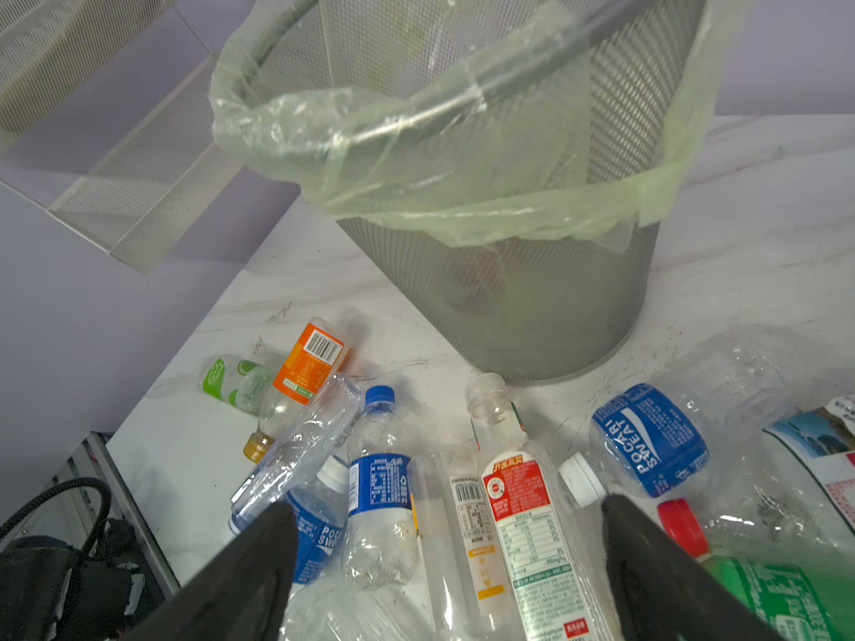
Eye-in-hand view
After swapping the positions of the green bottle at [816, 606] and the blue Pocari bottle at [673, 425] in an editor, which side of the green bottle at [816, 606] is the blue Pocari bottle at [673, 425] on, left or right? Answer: right
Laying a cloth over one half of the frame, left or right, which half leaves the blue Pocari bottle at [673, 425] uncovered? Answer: left
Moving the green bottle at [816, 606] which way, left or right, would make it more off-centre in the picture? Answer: right
